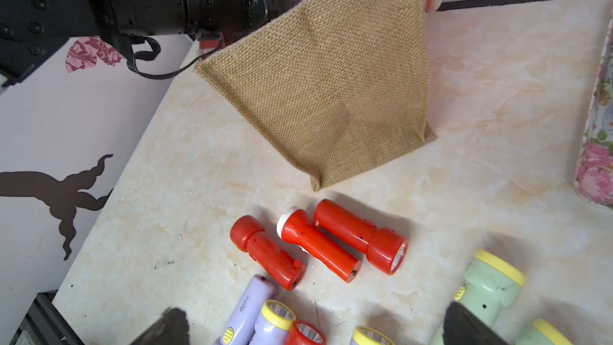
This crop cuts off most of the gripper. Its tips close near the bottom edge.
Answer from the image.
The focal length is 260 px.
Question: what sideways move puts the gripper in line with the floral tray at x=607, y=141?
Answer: right: 31.6 cm

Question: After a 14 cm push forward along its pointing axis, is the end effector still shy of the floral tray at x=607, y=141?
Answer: yep

